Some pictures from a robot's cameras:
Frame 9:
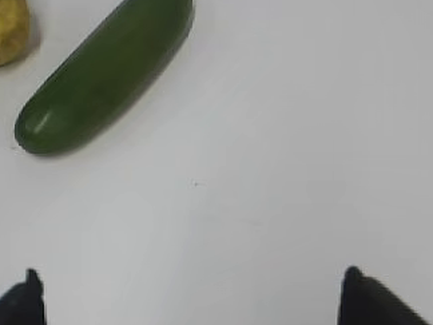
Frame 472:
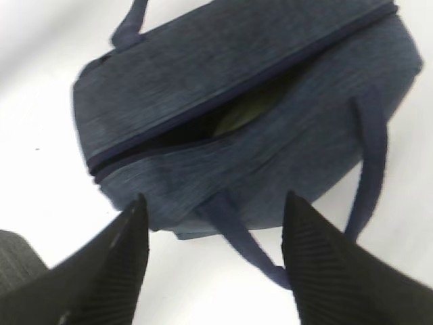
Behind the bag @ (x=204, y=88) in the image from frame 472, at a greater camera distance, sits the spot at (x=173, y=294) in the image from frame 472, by 13.9 centimeters.
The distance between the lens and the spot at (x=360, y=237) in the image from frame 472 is 32.4 centimeters.
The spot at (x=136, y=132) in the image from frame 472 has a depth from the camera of 19.5 centimeters.
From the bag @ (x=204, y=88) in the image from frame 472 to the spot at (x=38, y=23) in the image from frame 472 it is 39.6 centimeters.
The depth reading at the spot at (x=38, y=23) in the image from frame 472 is 47.2 centimeters.
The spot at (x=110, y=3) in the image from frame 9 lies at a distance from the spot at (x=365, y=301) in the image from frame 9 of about 42.8 centimeters.
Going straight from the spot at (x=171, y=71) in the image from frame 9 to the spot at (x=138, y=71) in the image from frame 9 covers 4.5 centimeters.
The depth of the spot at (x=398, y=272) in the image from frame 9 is 39.0 centimeters.
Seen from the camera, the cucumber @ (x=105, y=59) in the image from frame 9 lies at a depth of 40.8 centimeters.
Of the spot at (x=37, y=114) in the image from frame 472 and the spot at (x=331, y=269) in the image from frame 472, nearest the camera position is the spot at (x=331, y=269) in the image from frame 472.
